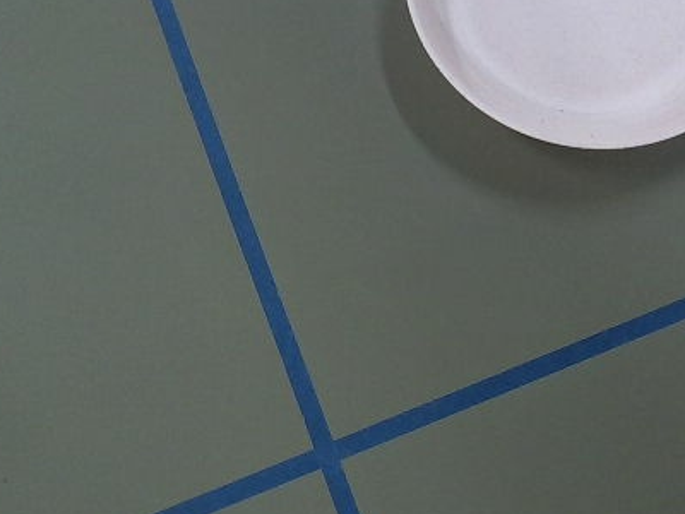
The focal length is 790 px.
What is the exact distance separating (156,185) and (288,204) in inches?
2.78

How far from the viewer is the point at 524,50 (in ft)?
1.382

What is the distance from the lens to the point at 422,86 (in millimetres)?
426

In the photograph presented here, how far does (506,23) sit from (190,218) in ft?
0.653

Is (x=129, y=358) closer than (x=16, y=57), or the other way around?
(x=129, y=358)

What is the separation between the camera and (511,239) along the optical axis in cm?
41.0

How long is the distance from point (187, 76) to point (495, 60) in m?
0.167

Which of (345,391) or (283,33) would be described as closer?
(345,391)

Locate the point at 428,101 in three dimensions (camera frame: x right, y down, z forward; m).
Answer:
(0.047, -0.084, 0.425)

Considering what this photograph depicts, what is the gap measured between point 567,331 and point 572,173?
84mm

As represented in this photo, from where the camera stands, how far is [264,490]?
0.402 meters

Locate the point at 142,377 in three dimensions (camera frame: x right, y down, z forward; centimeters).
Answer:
(-10.1, 6.1, 41.5)

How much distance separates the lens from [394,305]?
41.0cm

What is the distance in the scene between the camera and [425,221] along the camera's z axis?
41.5 cm

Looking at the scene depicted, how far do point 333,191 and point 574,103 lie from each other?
13.7cm

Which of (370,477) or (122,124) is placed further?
(122,124)

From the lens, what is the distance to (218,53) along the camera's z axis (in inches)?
17.26

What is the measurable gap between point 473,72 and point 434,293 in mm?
120

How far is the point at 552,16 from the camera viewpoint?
0.423 m

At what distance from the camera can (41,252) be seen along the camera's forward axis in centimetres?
42.9

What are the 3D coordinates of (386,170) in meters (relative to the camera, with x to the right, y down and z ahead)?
(0.023, -0.046, 0.421)
